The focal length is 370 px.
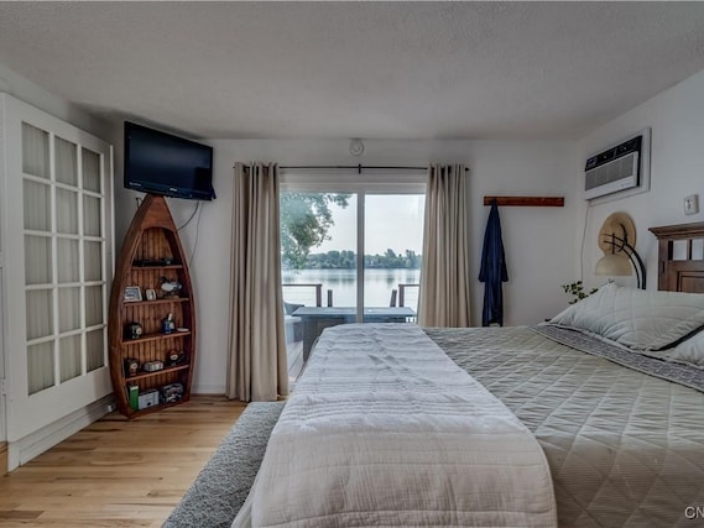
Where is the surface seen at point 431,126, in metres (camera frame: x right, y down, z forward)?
(0.66, -1.16, 3.16)

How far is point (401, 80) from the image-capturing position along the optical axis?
7.65ft

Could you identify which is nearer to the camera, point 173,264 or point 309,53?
point 309,53

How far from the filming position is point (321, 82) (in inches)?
92.0

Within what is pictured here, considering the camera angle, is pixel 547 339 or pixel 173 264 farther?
pixel 173 264

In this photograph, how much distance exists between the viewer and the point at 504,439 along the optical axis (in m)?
0.93

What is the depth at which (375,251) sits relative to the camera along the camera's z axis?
12.0 feet

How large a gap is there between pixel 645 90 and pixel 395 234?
208 cm

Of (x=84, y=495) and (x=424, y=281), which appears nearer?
(x=84, y=495)

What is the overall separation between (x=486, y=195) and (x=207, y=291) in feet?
9.23

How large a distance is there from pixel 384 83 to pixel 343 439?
7.04 feet

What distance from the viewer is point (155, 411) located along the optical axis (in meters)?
3.06

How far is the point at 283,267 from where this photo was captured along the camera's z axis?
3675mm

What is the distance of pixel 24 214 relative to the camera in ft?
7.56

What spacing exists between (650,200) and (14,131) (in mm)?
4184

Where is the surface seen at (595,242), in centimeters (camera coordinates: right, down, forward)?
(214, -19, 336)

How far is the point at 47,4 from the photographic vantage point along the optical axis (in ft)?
5.24

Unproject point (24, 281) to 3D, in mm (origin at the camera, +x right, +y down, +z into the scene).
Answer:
(-2044, 108, 2248)

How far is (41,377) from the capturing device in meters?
2.42

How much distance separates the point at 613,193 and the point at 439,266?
1.46 metres

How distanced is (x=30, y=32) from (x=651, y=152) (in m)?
3.82
